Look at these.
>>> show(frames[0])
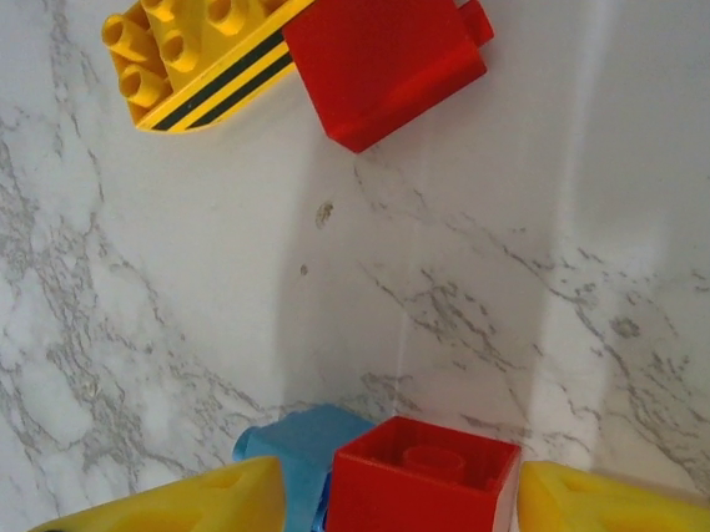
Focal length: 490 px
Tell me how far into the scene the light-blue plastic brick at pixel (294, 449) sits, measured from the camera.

about 9.9 cm

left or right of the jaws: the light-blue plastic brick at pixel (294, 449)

left

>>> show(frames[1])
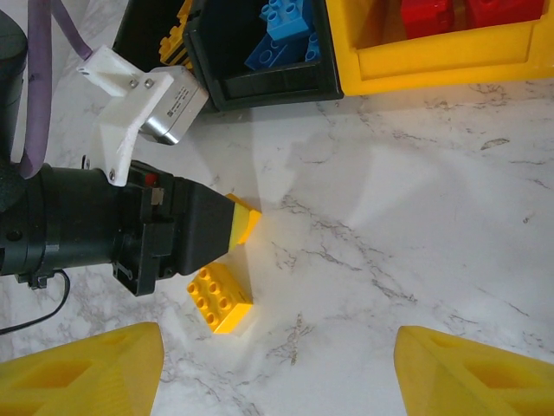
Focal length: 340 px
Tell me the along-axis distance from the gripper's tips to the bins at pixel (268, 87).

about 21.9 cm

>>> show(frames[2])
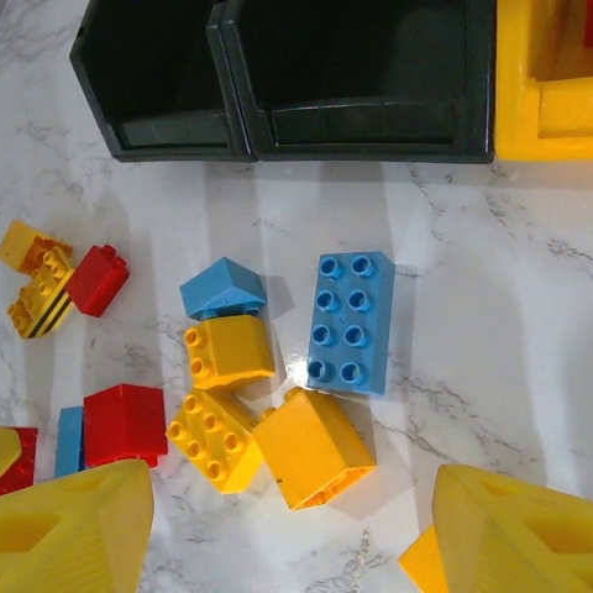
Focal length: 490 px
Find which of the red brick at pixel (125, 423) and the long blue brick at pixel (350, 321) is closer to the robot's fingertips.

the long blue brick

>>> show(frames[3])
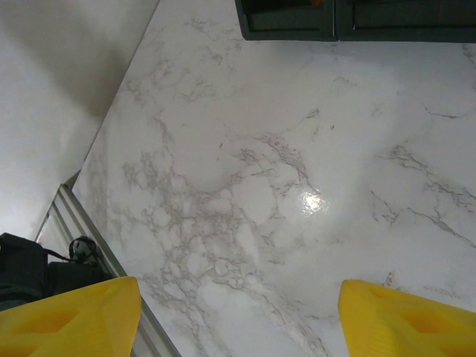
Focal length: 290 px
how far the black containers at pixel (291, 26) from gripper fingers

about 26.3 cm

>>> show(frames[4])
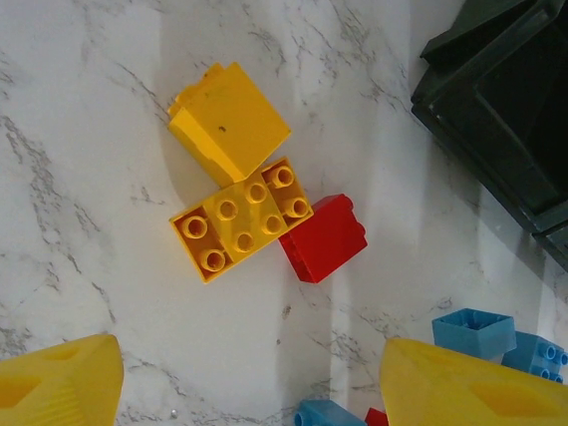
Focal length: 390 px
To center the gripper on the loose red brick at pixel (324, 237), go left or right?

right

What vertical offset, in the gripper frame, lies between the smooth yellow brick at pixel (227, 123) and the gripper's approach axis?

up: 3.4 cm

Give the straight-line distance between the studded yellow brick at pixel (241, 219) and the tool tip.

about 8.7 cm

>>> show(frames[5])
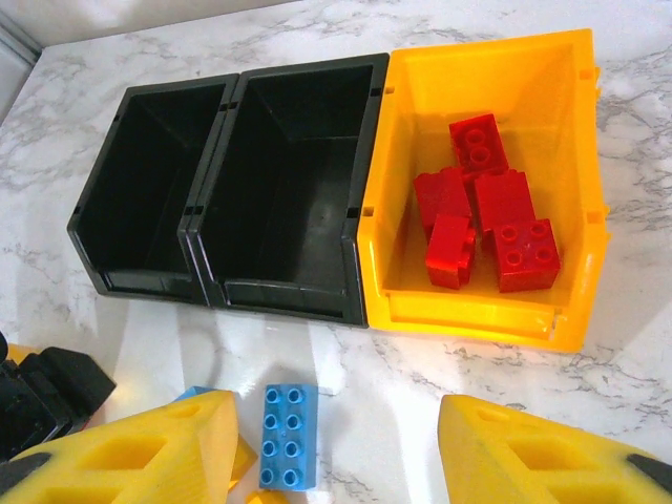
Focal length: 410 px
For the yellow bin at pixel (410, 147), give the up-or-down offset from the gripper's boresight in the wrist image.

up: 1.9 cm

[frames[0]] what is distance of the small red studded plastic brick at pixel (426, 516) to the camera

about 8.6 cm

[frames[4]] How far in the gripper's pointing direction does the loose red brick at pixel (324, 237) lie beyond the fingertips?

about 10.3 cm

